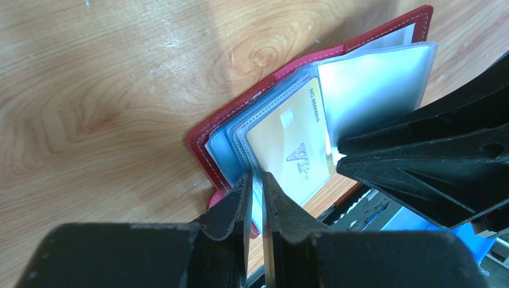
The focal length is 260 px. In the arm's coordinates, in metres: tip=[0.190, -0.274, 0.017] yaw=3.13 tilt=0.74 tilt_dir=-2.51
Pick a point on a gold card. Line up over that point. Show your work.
Gold card: at (289, 137)
Where the gripper would land: (245, 168)
Offset right in the image ~ 0.021 m
Offset up in the image ~ 0.020 m
Image right, in the arm's axes = (cos(yaw), sin(yaw)) = (cos(3.13), sin(3.13)) = (-1.000, 0.012)
Image up, in the arm's axes = (-sin(yaw), cos(yaw)) = (-0.012, -1.000)
Move = offset right * image right + offset up * image up = 0.021 * (-1.000, 0.012) + 0.020 * (-0.012, -1.000) = (-0.021, -0.020) m
Target = tip + move = (0.190, -0.274) + (-0.021, -0.020) = (0.169, -0.294) m
Length of the move = sqrt((-0.021)**2 + (-0.020)**2) = 0.029 m
Lined up already (within 0.02 m)? 0.029 >= 0.02, so no
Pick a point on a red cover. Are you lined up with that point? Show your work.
Red cover: at (418, 16)
Where the gripper would land: (245, 168)
Offset right in the image ~ 0.093 m
Offset up in the image ~ 0.084 m
Image right, in the arm's axes = (cos(yaw), sin(yaw)) = (cos(3.13), sin(3.13)) = (-1.000, 0.012)
Image up, in the arm's axes = (-sin(yaw), cos(yaw)) = (-0.012, -1.000)
Move = offset right * image right + offset up * image up = 0.093 * (-1.000, 0.012) + 0.084 * (-0.012, -1.000) = (-0.094, -0.083) m
Target = tip + move = (0.190, -0.274) + (-0.094, -0.083) = (0.096, -0.357) m
Length of the move = sqrt((-0.094)**2 + (-0.083)**2) = 0.125 m
Lined up (within 0.02 m)? 0.125 >= 0.02, so no
